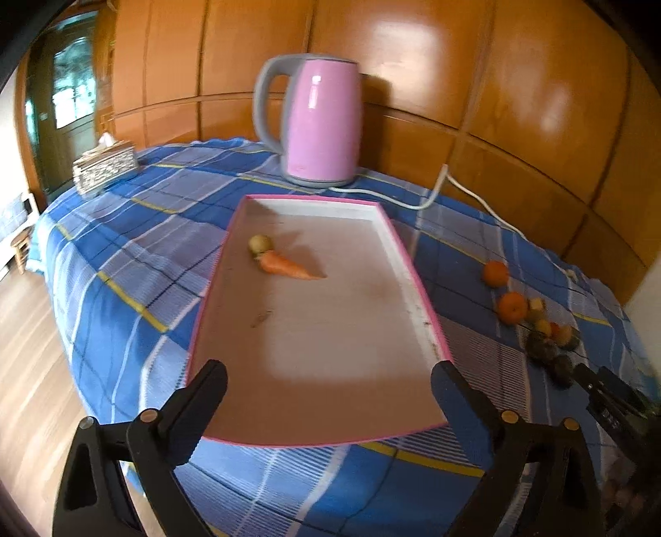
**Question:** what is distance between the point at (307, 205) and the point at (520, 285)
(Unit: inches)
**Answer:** 13.7 inches

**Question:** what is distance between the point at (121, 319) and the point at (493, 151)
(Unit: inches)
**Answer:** 26.6 inches

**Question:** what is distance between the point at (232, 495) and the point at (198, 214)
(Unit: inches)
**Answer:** 13.7 inches

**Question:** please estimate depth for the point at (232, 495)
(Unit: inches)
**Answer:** 5.1 inches

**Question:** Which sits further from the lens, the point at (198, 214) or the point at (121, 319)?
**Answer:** the point at (198, 214)

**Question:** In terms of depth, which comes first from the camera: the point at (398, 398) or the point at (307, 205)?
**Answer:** the point at (398, 398)

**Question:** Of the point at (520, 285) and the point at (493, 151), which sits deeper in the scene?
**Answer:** the point at (493, 151)

